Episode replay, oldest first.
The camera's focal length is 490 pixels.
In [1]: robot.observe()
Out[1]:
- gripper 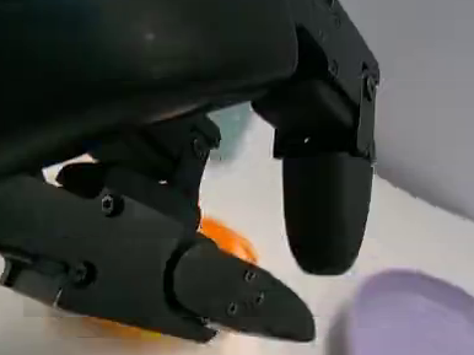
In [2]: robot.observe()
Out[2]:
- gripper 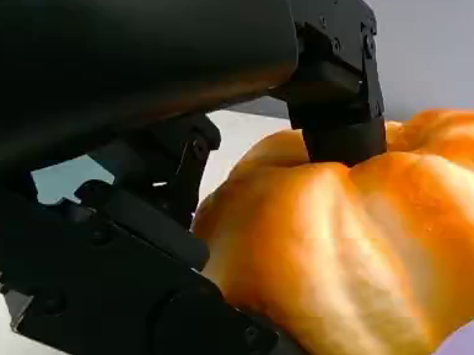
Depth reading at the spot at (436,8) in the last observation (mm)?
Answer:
412 mm
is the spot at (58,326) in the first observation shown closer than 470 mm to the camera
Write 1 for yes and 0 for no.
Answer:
1
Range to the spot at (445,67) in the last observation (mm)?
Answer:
449 mm
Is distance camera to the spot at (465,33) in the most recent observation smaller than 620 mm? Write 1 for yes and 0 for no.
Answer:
1
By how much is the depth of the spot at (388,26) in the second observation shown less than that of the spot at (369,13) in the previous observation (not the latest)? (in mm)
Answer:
68 mm
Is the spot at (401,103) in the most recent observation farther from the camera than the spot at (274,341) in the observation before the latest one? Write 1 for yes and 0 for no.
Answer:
1
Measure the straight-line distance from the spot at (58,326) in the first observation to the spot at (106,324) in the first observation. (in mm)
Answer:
19 mm
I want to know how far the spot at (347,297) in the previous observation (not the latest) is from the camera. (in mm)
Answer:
308 mm
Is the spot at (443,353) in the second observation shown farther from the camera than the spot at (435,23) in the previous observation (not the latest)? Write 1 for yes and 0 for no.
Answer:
0
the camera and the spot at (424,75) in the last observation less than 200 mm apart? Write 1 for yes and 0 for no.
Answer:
0
